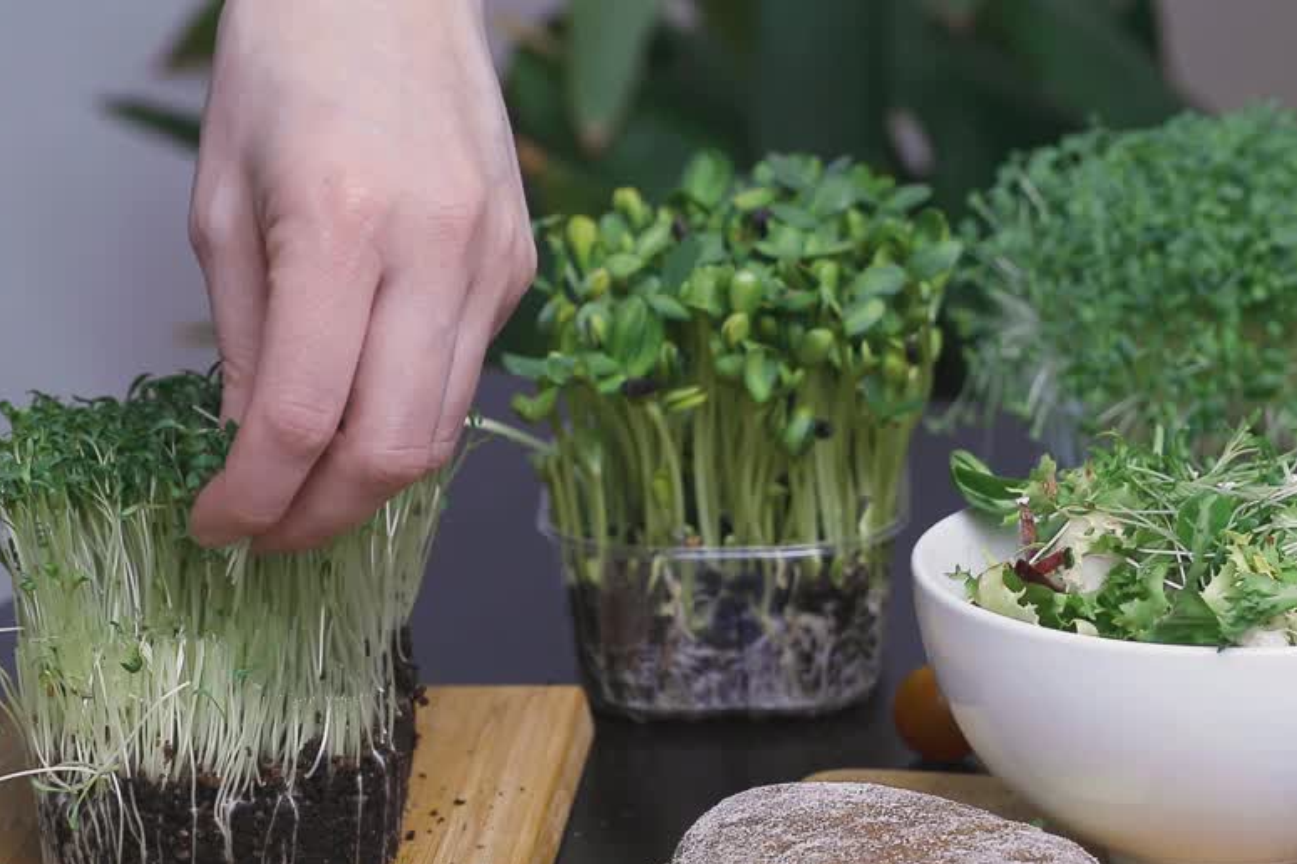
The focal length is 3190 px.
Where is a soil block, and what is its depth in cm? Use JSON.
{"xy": [240, 833], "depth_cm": 84.2}
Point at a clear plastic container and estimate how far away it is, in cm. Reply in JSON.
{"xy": [727, 625], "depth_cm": 99.7}
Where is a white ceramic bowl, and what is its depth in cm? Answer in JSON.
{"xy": [1214, 727], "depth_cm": 80.2}
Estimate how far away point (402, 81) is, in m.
0.81
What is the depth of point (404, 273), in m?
0.80
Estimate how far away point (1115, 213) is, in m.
1.10
